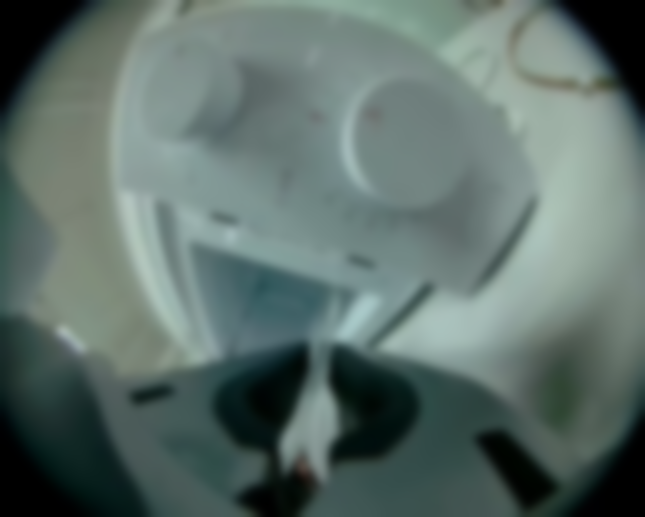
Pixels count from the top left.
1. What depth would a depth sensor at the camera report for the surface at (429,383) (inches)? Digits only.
1.9
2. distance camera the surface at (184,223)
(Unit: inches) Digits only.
3.8
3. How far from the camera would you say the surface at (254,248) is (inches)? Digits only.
4.4
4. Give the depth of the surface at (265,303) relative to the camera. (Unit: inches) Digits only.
16.4
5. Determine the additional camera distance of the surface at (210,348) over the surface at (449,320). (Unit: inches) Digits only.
4.6
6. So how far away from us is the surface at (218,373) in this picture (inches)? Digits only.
2.2
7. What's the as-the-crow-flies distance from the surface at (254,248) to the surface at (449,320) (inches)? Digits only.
6.7
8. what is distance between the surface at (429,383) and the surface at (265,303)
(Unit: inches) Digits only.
16.9
